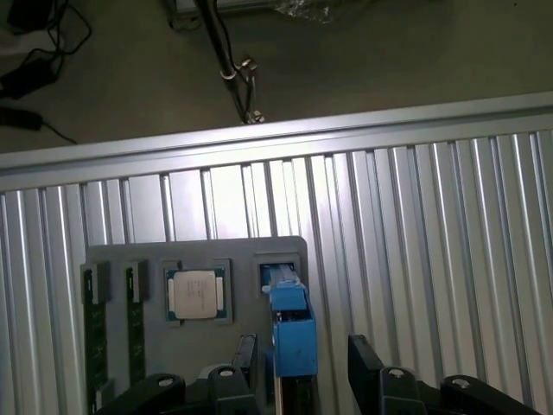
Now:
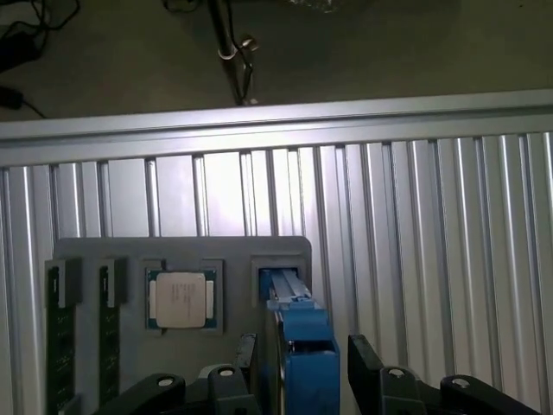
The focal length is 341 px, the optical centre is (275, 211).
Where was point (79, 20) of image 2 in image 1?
[91, 44]
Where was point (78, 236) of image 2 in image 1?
[105, 243]
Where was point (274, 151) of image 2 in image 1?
[271, 163]
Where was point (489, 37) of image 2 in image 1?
[485, 37]
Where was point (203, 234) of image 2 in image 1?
[212, 238]
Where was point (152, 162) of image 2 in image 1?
[166, 177]
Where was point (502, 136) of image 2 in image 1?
[474, 139]
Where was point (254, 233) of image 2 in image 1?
[256, 235]
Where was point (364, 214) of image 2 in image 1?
[352, 215]
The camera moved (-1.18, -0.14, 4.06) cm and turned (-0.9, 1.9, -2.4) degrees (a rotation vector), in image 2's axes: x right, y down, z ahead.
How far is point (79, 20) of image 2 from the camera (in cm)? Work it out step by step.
Same point in image 1: (91, 44)
Lens distortion: small
Corrected for the turn = (91, 44) rotated by (0.9, -1.9, 2.4) degrees = (82, 26)
Disparity in y = 26 - 20 = 6 px, too small to triangulate
Depth by eye ≈ 111.7 cm
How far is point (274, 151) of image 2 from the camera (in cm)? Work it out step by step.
Same point in image 1: (271, 163)
Lens distortion: small
Corrected for the turn = (271, 163) rotated by (0.9, -1.9, 2.4) degrees = (262, 157)
Disparity in x = 262 - 274 = -12 px
Pixels from centre = 262 - 275 = -13 px
Depth = (focal length × move right - pixels from centre × move ahead) / disparity = (341 × (-1.18) - (-13) × 4.06) / (-12) = (-402.38 - (-52.78)) / (-12) = -349.6 / (-12) = 29.1 cm
